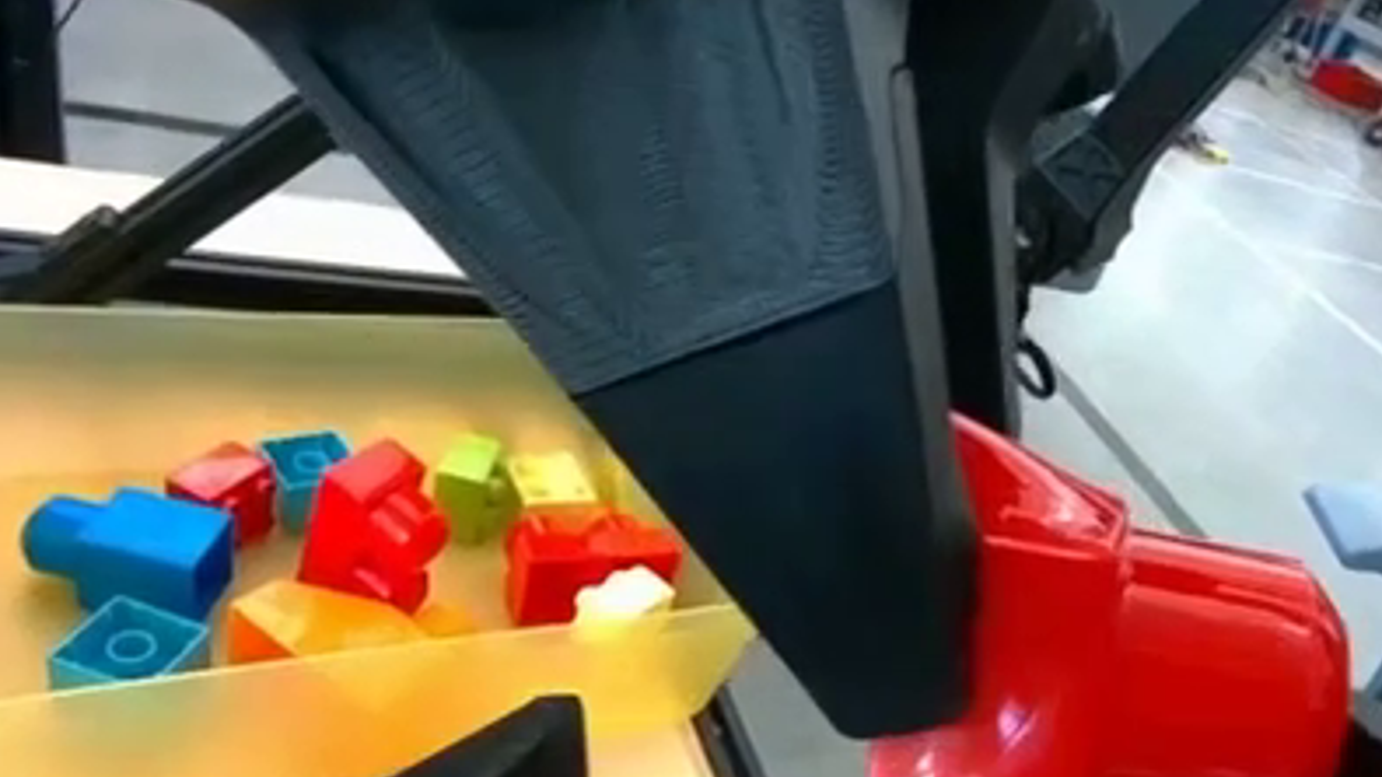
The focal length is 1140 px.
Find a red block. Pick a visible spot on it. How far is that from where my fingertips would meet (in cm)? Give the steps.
Where the fingertips would meet: at (950, 737), depth: about 11.0 cm
Red block: at (372, 516), depth: about 38.4 cm
Ahead = object depth - fingertip depth = 38.4 - 11.0 = 27.4 cm
Right of the fingertips: about -17.1 cm
Down from the fingertips: about -2.7 cm
Total distance = sqrt(ahead^2 + right^2 + down^2) = sqrt(27.4^2 + (-17.1)^2 + (-2.7)^2) = 32.4 cm
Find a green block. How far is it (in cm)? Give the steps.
Location: (474, 495)
Opposite edges: (457, 437), (489, 541)
Size in the image = sqrt((489 - 457)^2 + (541 - 437)^2) = 109 px
Real size: about 4.4 cm
Depth = focal length * real size / size in the image = 1140 * 4.4 / 109 = 46.0 cm
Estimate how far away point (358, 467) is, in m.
0.387
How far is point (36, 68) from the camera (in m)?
1.184
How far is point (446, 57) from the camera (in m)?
0.079
